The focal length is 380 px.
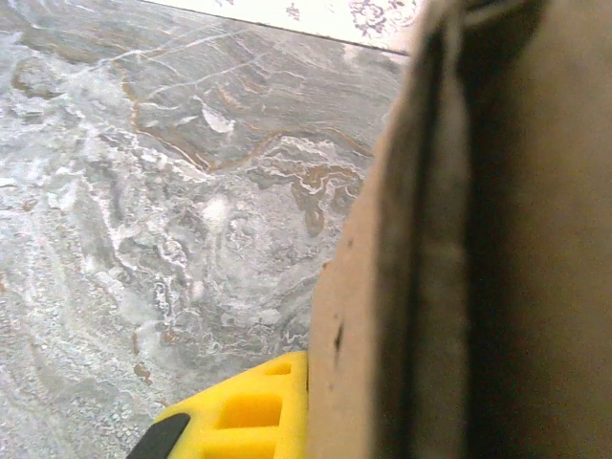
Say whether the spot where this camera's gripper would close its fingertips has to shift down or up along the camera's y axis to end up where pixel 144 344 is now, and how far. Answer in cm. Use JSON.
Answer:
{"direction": "down", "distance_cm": 2.0}

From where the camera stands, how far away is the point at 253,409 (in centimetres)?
7.2

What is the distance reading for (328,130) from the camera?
24.1cm

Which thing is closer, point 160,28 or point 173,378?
point 173,378

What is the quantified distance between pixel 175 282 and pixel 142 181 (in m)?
0.071

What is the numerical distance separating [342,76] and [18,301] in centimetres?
23.8

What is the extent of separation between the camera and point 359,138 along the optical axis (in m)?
0.238

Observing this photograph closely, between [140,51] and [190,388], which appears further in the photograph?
[140,51]

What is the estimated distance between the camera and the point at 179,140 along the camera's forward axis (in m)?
0.240

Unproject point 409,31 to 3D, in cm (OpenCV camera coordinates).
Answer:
(7.0, -14.0, 26.1)

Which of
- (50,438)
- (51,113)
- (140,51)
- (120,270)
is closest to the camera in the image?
(50,438)

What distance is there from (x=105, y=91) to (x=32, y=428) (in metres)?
0.210

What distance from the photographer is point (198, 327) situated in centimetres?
18.4

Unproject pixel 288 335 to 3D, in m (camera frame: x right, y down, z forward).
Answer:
(-0.011, 0.051, 0.182)

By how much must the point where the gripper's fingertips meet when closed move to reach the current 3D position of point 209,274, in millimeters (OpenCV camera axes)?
(-54, -12, 104)

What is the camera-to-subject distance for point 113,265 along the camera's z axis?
0.200 metres

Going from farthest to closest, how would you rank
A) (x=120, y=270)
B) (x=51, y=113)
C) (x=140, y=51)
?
1. (x=140, y=51)
2. (x=51, y=113)
3. (x=120, y=270)

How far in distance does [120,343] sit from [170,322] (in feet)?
0.082

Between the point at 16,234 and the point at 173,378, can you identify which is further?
the point at 16,234

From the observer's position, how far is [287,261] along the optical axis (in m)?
0.200

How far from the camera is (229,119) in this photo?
0.812 feet

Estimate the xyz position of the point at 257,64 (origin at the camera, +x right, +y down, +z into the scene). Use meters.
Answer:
(-0.039, -0.120, 0.272)

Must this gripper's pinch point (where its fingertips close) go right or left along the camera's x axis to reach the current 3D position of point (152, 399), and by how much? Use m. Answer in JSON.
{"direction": "left", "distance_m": 0.073}

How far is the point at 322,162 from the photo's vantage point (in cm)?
23.0

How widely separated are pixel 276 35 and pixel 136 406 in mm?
263

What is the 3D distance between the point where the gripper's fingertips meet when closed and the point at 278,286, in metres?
0.102

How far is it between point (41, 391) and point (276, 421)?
0.524 feet
